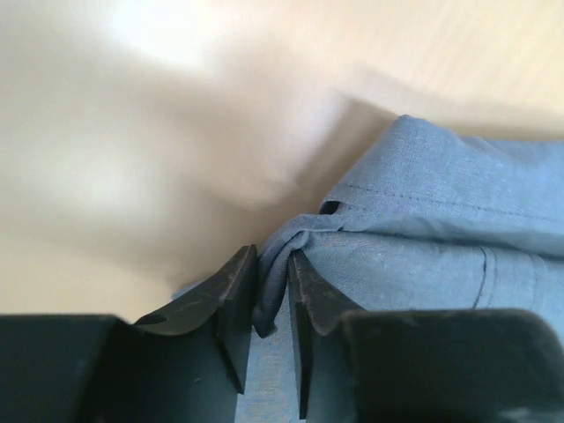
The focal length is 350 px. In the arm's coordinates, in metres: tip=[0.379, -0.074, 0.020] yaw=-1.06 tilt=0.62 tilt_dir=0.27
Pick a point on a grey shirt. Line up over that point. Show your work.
Grey shirt: pixel (440, 221)
Spot straight below the gripper: (270, 253)
Offset right in the image ≈ 0.073 m
Offset up in the image ≈ 0.013 m
Image right, in the arm's axes = (cos(yaw), sin(yaw)) = (cos(-1.06), sin(-1.06)) = (0.489, -0.872)
Image up, in the arm's axes = (-sin(yaw), cos(yaw)) = (0.872, 0.489)
Move = offset right * image right + offset up * image up = 0.073 * (0.489, -0.872) + 0.013 * (0.872, 0.489) = (0.047, -0.057) m
Goal = tip + move = (0.379, -0.074) + (0.047, -0.057) = (0.426, -0.131) m
Length of the move = sqrt(0.047^2 + (-0.057)^2) = 0.074 m
Lined up already (within 0.02 m)? 0.074 >= 0.02, so no
